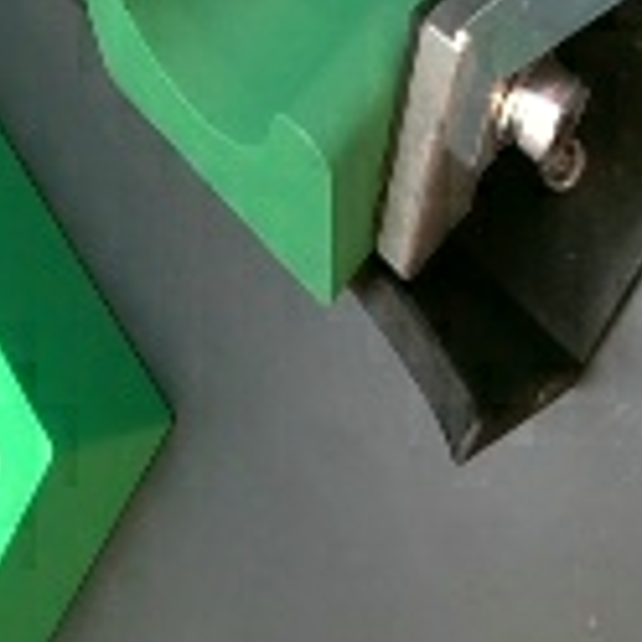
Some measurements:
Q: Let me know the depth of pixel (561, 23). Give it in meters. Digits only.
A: 0.107
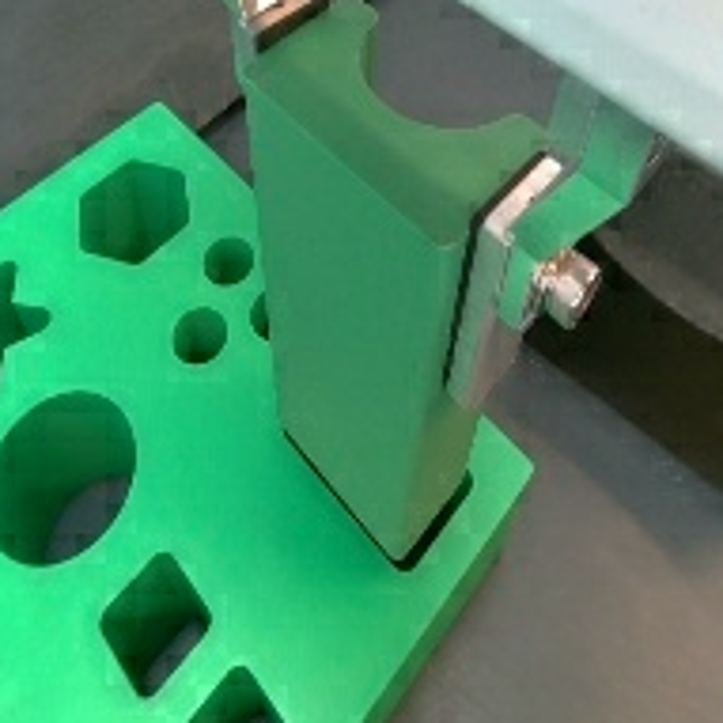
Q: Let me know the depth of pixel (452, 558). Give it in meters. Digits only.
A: 0.194
